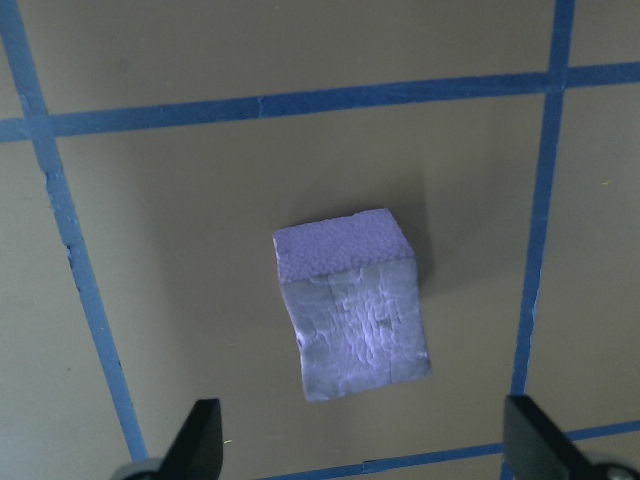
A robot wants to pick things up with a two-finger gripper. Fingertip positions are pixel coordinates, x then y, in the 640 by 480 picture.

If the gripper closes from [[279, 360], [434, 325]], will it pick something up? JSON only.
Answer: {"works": true}

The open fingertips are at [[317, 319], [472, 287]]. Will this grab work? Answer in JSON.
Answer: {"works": false, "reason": "finger_hits_object"}

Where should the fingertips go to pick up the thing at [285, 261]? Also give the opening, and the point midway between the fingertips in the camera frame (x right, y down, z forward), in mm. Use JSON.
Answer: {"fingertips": [[269, 313], [428, 278]], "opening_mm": 78, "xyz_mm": [11, 28, 222]}

